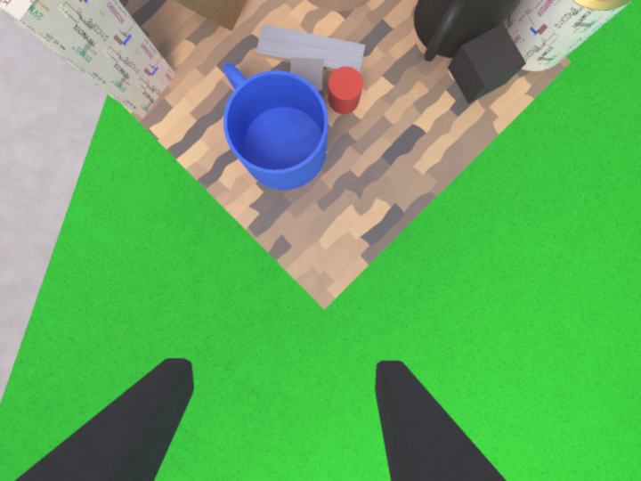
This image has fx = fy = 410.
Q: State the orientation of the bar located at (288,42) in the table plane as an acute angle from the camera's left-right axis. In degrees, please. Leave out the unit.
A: 12
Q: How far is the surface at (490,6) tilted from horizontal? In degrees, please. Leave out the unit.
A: 90
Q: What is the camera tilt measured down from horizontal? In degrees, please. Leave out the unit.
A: 87
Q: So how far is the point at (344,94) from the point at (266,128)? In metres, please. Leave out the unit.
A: 0.087
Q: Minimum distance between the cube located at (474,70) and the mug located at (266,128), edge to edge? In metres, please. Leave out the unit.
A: 0.145
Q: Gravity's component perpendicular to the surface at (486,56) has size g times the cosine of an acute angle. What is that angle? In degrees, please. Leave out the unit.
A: 0
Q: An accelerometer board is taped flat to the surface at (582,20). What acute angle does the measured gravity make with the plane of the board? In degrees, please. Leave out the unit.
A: 0
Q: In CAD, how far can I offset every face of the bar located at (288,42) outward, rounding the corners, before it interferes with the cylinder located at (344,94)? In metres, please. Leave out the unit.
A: 0.010
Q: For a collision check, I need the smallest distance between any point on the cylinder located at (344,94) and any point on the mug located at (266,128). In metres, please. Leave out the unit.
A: 0.020
